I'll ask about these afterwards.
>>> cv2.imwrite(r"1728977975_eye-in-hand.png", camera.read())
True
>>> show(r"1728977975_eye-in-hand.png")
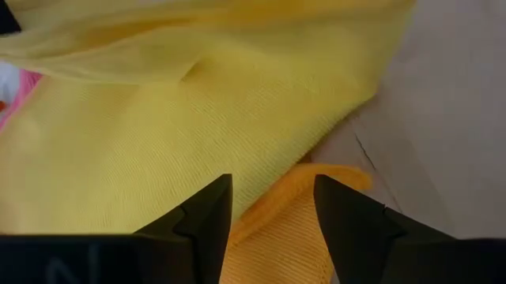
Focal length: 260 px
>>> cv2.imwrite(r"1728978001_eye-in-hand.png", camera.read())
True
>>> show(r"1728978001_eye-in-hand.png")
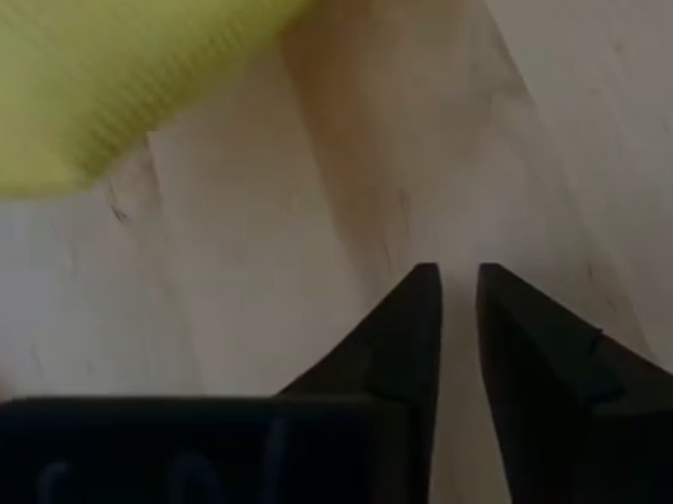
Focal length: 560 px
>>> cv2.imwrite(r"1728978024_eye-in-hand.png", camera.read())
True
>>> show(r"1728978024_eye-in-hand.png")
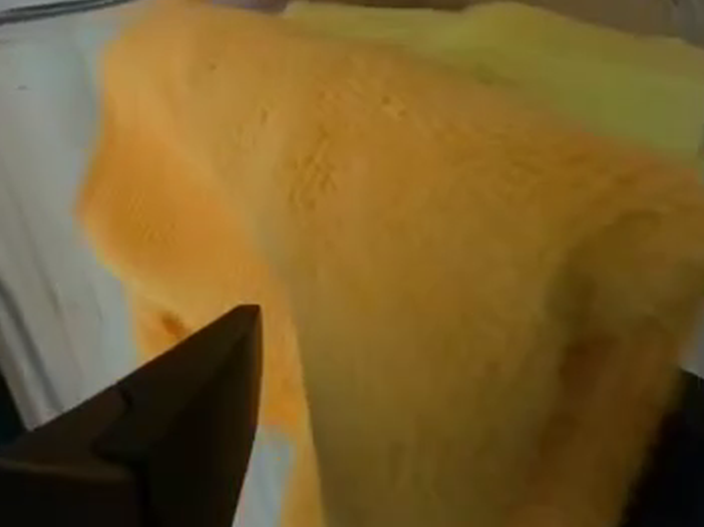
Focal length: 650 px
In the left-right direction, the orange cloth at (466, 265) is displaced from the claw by 0.004 metres to the right.
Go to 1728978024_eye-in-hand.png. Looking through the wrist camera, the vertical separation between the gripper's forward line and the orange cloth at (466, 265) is 0.024 metres up.
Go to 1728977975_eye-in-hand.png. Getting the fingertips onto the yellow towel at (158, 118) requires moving 0.080 metres to the left, 0.010 metres up and 0.083 metres forward.
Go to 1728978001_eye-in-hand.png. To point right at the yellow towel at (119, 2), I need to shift 0.054 metres to the left and 0.055 metres up.
